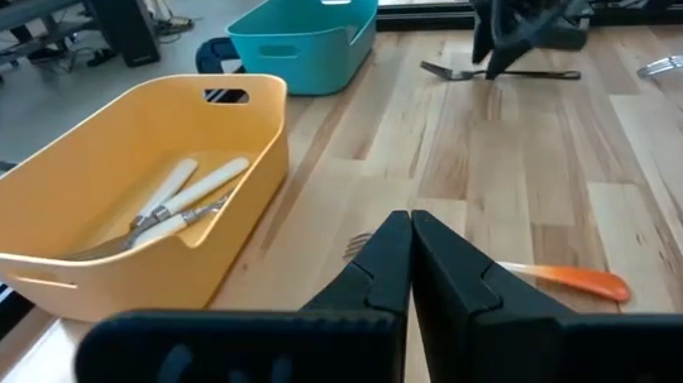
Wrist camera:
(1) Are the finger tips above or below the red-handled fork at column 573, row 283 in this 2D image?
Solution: Above
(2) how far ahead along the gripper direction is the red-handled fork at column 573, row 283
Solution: Approximately 10.3 centimeters
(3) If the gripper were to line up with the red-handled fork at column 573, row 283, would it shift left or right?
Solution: Right
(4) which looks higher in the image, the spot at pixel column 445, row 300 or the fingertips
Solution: The fingertips
